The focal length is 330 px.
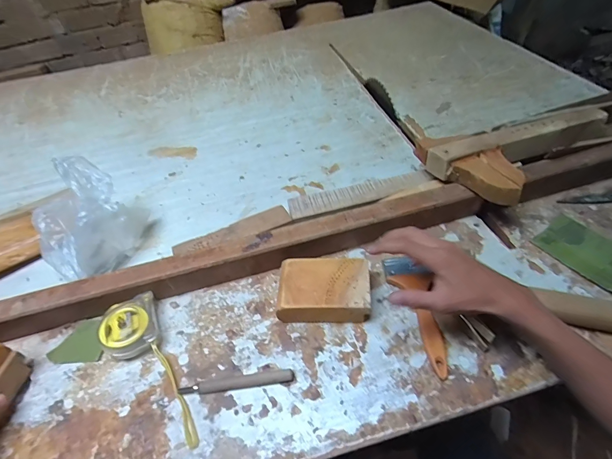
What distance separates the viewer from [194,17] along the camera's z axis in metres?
1.578

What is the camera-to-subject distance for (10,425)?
372 millimetres

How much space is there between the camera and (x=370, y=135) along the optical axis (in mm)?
692

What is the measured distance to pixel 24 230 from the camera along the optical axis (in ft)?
1.830

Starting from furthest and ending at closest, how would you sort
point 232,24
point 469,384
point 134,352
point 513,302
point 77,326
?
point 232,24
point 77,326
point 134,352
point 469,384
point 513,302

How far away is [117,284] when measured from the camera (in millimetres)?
423

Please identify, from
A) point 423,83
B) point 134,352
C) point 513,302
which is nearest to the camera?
point 513,302

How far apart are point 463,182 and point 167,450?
19.17 inches

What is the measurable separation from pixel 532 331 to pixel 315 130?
1.802 ft

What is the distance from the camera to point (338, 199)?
533 millimetres

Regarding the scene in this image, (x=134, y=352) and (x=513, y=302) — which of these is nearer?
(x=513, y=302)

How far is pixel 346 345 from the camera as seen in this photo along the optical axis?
0.393 m

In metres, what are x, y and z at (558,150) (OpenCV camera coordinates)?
(0.367, -0.115, 0.484)

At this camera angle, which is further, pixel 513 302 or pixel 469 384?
pixel 469 384

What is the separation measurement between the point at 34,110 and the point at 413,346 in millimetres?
1120

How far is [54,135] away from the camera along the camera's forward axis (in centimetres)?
81.5

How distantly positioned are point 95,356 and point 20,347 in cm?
11.2

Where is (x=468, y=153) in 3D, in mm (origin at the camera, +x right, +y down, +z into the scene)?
(239, -112, 490)

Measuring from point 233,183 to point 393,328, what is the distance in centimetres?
38.3

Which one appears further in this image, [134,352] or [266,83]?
[266,83]

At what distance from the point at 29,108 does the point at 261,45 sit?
27.76 inches

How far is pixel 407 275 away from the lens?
42.0cm

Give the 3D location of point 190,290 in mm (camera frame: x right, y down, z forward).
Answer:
(-157, 83, 453)
